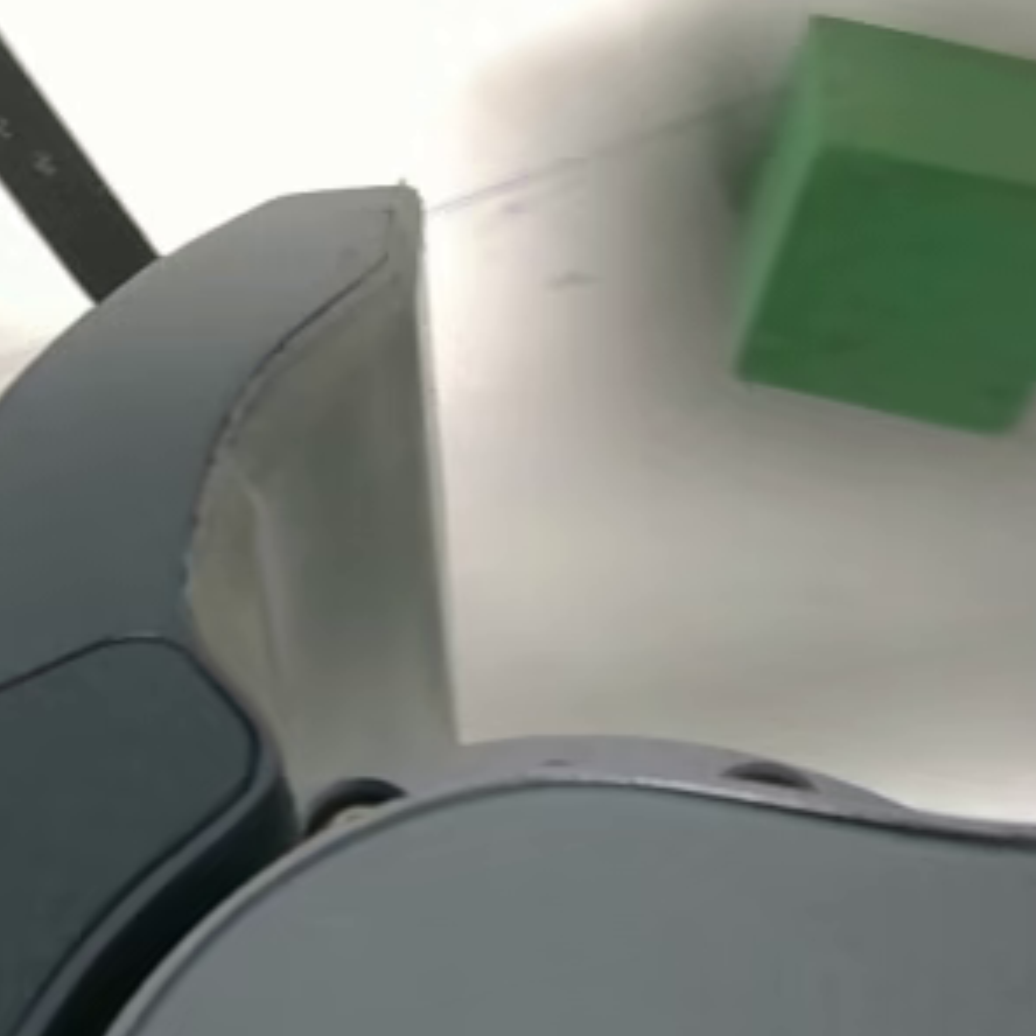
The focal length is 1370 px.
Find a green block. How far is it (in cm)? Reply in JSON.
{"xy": [943, 218], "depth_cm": 17.1}
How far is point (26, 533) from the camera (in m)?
0.08
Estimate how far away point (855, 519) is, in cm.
25.5
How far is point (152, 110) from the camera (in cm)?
23.4
